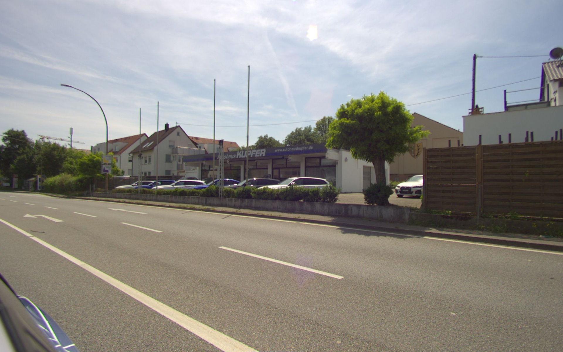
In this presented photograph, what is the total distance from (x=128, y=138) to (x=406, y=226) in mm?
81940

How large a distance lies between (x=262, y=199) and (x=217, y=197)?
3.49 metres

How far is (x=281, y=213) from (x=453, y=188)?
20.2 feet

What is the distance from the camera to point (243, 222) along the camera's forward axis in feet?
33.0

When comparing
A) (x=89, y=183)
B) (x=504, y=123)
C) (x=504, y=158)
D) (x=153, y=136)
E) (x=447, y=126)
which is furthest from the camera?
(x=153, y=136)

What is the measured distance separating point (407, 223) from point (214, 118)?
1249 centimetres

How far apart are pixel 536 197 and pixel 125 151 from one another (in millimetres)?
74487

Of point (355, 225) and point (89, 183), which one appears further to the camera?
point (89, 183)

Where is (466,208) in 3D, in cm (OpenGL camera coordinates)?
(509, -88, -785)

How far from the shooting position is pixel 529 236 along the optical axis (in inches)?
254

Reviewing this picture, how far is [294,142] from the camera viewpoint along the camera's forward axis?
53.3 meters

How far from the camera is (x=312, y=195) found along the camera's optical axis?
38.0ft

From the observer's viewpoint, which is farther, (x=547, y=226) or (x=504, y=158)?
(x=504, y=158)

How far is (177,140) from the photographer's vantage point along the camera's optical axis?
54853mm

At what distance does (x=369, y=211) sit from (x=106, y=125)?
26686 millimetres

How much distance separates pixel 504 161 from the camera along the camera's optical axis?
7333 millimetres

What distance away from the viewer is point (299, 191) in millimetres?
12277

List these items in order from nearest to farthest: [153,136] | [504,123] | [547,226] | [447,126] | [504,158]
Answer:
[547,226] → [504,158] → [504,123] → [447,126] → [153,136]

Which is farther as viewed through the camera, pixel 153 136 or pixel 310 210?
pixel 153 136

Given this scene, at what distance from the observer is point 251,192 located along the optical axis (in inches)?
562

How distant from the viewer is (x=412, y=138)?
33.2 ft

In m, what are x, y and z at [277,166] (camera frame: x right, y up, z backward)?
(0.03, 0.88, -31.80)

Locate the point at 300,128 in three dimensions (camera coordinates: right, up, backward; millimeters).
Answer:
(4361, 8639, -55666)
